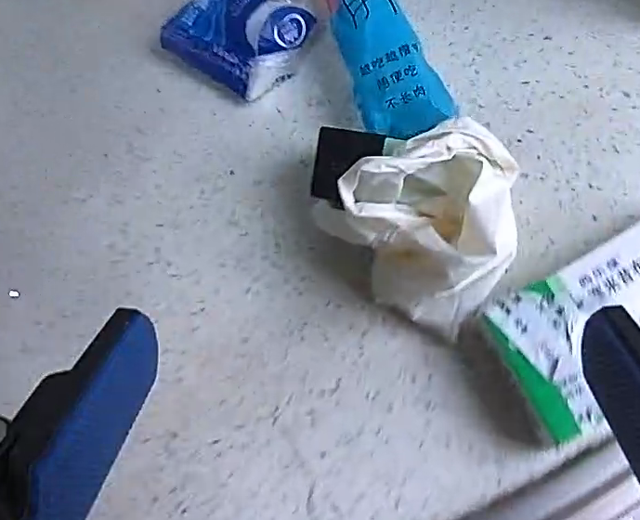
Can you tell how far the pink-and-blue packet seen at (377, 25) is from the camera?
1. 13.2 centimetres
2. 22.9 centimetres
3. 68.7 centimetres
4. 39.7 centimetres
2
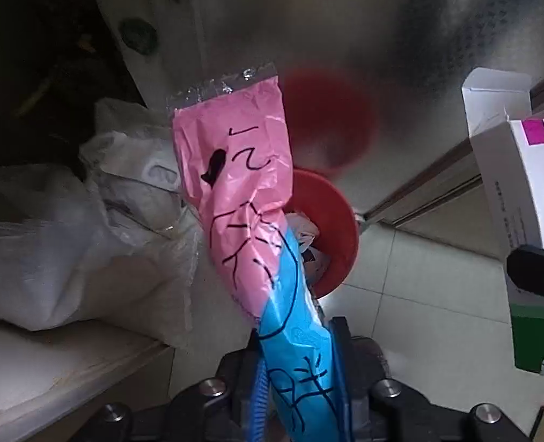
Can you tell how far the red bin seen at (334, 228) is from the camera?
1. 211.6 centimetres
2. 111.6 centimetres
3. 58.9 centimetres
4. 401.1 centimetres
3
